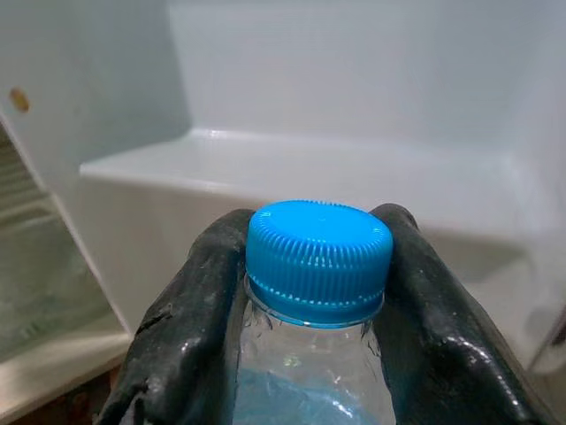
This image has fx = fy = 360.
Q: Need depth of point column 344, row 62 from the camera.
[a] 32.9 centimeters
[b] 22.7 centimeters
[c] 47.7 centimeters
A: [b]
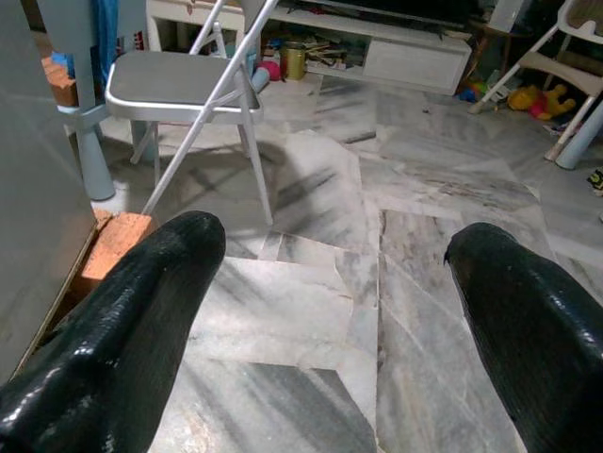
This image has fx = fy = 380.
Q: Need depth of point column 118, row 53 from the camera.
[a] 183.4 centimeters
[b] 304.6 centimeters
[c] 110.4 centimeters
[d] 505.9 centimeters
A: [c]
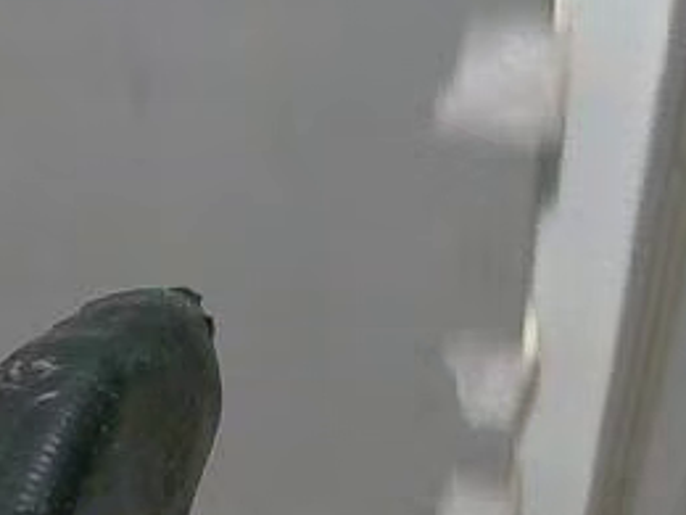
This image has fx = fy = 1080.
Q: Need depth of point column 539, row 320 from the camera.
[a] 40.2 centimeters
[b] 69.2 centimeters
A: [a]
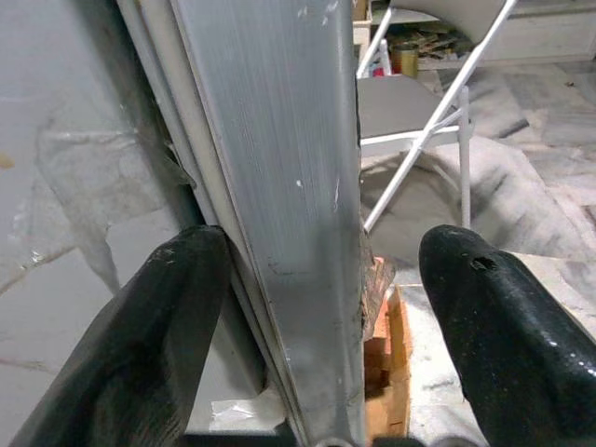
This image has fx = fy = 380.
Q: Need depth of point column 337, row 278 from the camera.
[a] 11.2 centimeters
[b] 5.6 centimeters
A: [a]
